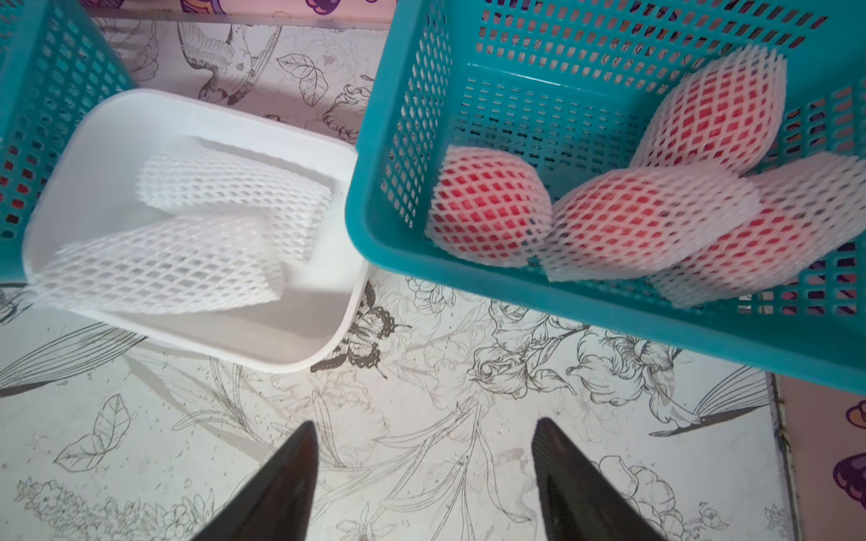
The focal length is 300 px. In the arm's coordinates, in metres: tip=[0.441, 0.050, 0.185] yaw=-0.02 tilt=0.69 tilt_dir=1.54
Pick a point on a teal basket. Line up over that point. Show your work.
Teal basket: at (545, 81)
Where the gripper would land: (425, 377)
Offset right in the image ≈ 0.121 m
Offset up in the image ≈ 0.266 m
Image right, in the arm's axes = (cos(yaw), sin(yaw)) = (cos(-0.02), sin(-0.02)) = (1.000, -0.020)
Image up, in the arm's axes = (-sin(yaw), cos(yaw)) = (0.020, 1.000)
Move = offset right * image right + offset up * image up = 0.121 * (1.000, -0.020) + 0.266 * (0.020, 1.000) = (0.126, 0.264) m
Target = tip + move = (0.441, 0.050) + (0.126, 0.264) = (0.567, 0.314) m
Length of the move = sqrt(0.126^2 + 0.264^2) = 0.293 m
Lined up to begin with (within 0.02 m)? 0.293 >= 0.02, so no
